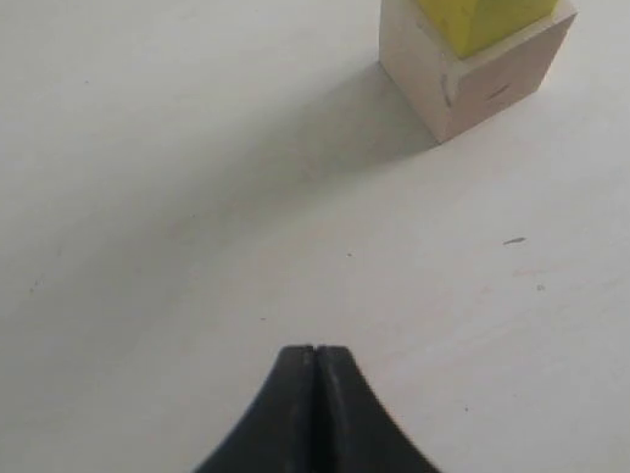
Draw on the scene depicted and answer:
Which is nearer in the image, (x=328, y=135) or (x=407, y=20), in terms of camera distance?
(x=407, y=20)

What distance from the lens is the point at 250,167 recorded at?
404mm

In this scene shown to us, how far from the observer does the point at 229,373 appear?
1.180 ft

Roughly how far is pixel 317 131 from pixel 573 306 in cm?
19.6

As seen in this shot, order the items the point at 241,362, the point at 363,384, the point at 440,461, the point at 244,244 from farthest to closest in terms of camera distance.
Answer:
the point at 244,244, the point at 241,362, the point at 440,461, the point at 363,384

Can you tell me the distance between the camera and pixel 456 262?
0.373 m

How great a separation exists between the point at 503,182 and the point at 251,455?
342 millimetres

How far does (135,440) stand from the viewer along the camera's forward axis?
351mm

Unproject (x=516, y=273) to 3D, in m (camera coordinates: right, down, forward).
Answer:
(0.123, 0.023, 0.368)

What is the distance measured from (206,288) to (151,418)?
0.082 meters

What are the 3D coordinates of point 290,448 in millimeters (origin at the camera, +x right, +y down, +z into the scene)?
(-3, 28, 80)

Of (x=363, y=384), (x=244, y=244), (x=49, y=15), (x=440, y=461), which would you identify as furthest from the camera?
(x=49, y=15)

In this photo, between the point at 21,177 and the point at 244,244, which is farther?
the point at 21,177

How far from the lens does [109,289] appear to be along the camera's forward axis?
382mm

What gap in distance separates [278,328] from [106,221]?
0.449 feet

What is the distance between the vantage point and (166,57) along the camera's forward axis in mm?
438

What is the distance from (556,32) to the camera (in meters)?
0.343

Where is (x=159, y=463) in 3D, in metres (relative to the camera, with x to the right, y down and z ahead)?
(-0.089, 0.130, 0.346)

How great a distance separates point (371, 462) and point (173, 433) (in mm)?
301

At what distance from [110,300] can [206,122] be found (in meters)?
0.136

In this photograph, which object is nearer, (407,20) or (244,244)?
(407,20)

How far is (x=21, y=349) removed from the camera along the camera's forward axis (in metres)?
0.374

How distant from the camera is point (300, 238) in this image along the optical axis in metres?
0.385
